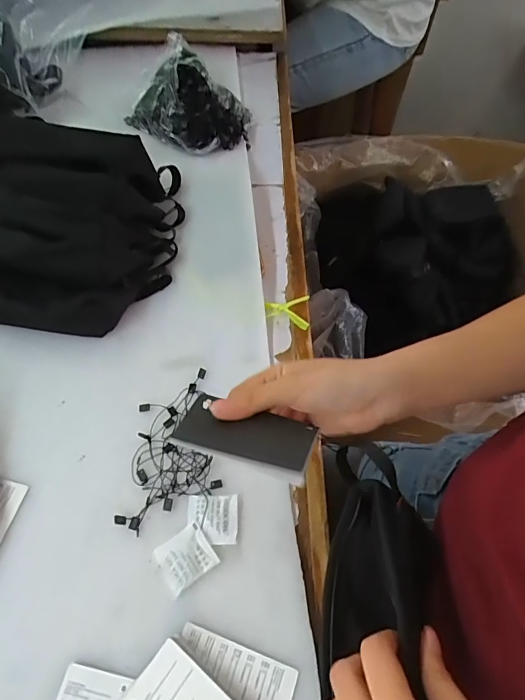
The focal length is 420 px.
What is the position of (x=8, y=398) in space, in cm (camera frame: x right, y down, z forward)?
(-24.8, 4.7, 41.4)

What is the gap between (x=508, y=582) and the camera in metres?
0.256

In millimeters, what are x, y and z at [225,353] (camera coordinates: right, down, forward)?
(-39, 3, 445)

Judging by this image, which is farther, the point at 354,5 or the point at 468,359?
the point at 354,5

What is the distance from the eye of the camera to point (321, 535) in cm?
36.6

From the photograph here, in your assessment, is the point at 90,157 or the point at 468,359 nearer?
the point at 468,359

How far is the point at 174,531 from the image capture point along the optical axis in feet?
1.180

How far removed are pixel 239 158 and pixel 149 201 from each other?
0.165 meters

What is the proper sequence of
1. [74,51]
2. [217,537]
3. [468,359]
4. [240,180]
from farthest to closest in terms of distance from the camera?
[74,51] > [240,180] > [217,537] > [468,359]

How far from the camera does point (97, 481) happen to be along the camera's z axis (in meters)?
0.381

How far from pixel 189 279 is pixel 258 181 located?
0.641ft

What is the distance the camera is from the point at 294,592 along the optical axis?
33.5 cm

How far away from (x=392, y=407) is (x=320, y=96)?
87.6 cm

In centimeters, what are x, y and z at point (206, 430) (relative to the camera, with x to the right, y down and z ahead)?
(-3.7, 5.3, 27.9)

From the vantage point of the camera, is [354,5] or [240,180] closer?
[240,180]

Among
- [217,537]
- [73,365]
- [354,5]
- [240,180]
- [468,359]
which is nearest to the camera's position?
[468,359]

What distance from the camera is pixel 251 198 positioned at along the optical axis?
1.803 ft

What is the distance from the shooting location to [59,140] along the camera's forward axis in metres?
0.459

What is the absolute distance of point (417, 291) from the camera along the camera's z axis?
36.23 inches

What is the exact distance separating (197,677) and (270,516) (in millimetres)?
122

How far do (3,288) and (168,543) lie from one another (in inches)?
11.92

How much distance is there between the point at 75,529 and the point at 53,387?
0.456 feet

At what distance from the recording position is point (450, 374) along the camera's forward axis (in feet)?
1.035
